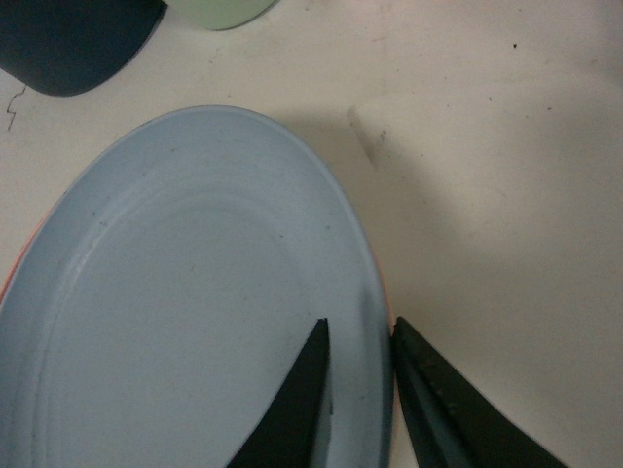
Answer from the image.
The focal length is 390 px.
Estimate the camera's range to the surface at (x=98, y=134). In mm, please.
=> 289 mm from the camera.
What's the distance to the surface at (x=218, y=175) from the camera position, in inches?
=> Around 6.7 in.
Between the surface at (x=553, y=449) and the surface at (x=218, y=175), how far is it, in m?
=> They're about 0.162 m apart.
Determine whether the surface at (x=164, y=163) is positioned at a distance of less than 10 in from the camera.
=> yes
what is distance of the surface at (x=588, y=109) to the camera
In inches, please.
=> I'd say 6.2 in.
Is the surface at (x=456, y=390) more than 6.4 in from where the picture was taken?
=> no
